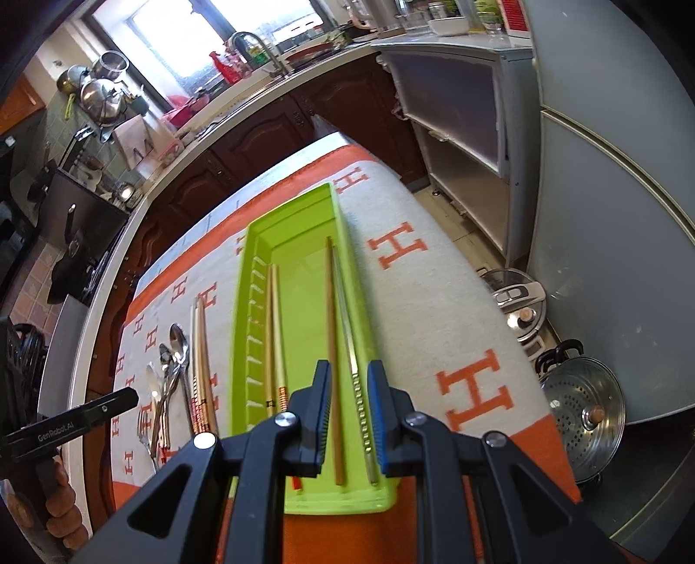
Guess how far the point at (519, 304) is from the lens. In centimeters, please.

62.6 centimetres

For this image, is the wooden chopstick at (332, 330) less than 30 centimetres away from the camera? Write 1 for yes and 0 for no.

1

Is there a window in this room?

Yes, there is a window at the back of the room.

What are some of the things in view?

Tray, chopsticks, spoons, pots, tablecloth, sink faucet, window

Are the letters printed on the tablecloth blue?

No, the letters on the tablecloth are orange.

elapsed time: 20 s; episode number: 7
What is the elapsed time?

20 s

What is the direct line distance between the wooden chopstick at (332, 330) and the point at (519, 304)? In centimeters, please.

63.1 centimetres

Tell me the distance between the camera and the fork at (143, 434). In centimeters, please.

27.9 centimetres

